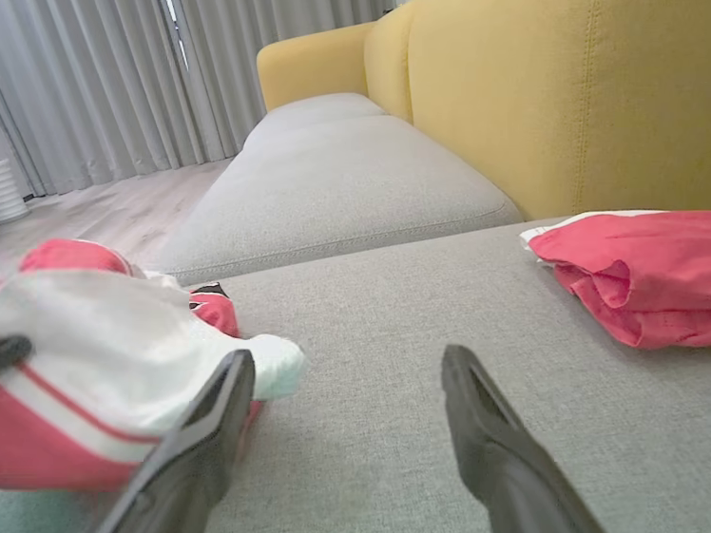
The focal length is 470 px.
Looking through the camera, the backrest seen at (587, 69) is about 56.3 cm away.
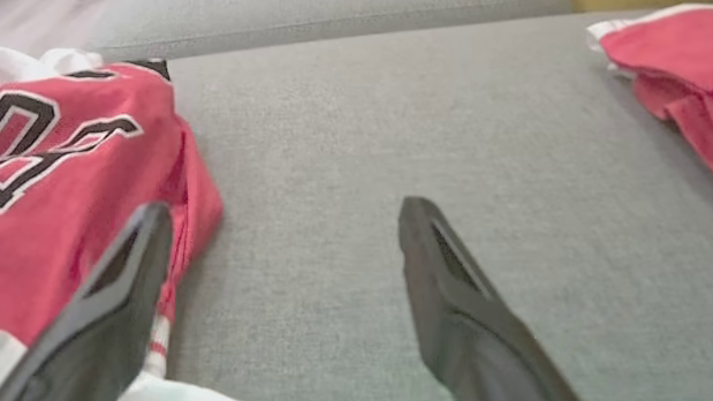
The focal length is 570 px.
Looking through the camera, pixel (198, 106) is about 33.0 cm away.
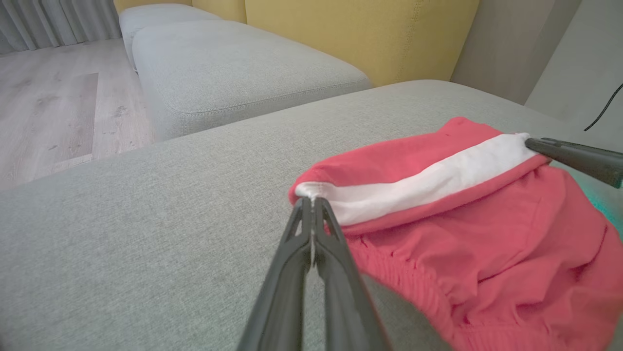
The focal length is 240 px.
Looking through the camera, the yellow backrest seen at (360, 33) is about 71.3 cm away.
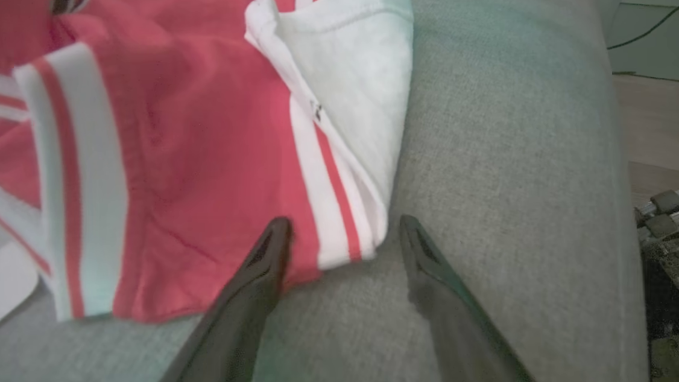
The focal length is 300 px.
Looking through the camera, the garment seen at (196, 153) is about 9.4 cm away.
